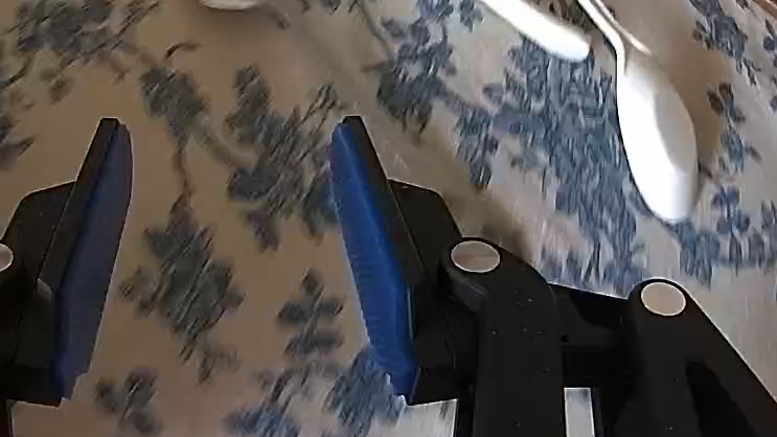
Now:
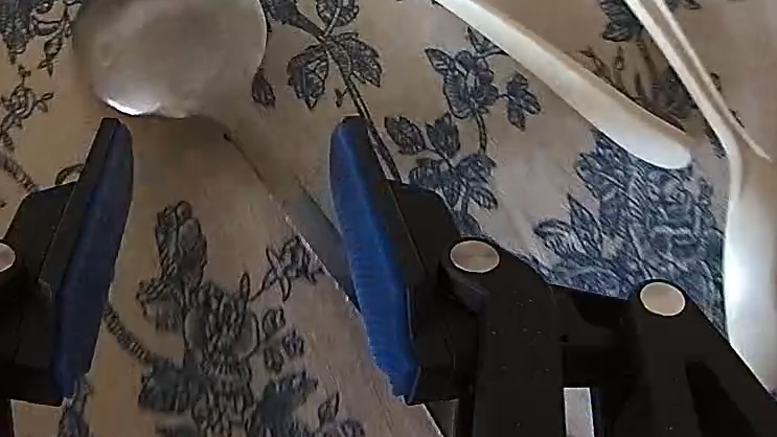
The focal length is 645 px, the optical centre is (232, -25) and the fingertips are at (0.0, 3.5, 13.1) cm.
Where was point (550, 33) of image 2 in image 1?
out of view
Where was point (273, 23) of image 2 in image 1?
out of view
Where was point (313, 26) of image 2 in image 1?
out of view
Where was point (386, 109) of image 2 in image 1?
[381, 14]
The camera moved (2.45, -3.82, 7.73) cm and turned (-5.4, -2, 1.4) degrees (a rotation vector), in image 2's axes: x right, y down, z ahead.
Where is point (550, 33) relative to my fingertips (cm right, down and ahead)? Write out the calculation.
In image 1: out of view, so can't triangulate
Depth ≈ 14.6 cm
Right of the camera ≈ 7.9 cm
Down from the camera ≈ 1.4 cm
From the fingertips = (right, down, depth) − fingertips = (7.9, 1.4, 14.6) − (0.0, 3.5, 13.1) = (7.9, -2.1, 1.5) cm
Between the fingers? no
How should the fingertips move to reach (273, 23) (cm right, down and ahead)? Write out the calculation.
In image 1: out of view, so can't triangulate
Depth ≈ 15.2 cm
Right of the camera = (x − centre x) × depth ÷ focal length = (273 − 232) × 15.2 ÷ 645 = 1.0 cm
Down from the camera = (y − centre y) × depth ÷ focal length = (23 − (-25)) × 15.2 ÷ 645 = 1.1 cm
From the fingertips = (right, down, depth) − fingertips = (1.0, 1.1, 15.2) − (0.0, 3.5, 13.1) = (1.0, -2.4, 2.1) cm
Between the fingers? no
